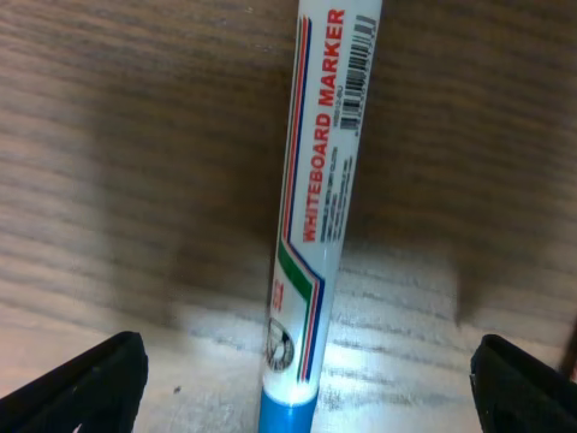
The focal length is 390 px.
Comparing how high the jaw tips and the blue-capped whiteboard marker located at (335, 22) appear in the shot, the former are lower.
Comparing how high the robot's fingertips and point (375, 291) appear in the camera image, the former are lower.
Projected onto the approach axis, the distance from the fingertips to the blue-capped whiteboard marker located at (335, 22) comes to 0.7 centimeters.
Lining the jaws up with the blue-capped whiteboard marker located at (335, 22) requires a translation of 0.6 centimeters to the right and 7.3 centimeters up.
